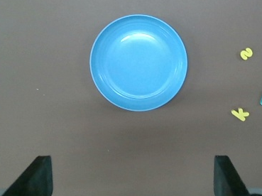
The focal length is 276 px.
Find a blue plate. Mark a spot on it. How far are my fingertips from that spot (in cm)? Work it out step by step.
Where the fingertips would meet: pixel (134, 161), depth ≈ 16.4 cm
Blue plate: pixel (138, 62), depth ≈ 57.6 cm
Ahead = object depth - fingertip depth = 57.6 - 16.4 = 41.2 cm
Right of the fingertips ≈ -1.6 cm
Down from the fingertips ≈ -5.2 cm
Total distance = sqrt(ahead^2 + right^2 + down^2) = sqrt(41.2^2 + (-1.6)^2 + (-5.2)^2) = 41.6 cm
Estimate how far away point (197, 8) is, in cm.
57.3
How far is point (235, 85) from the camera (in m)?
0.585
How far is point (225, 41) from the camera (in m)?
0.578
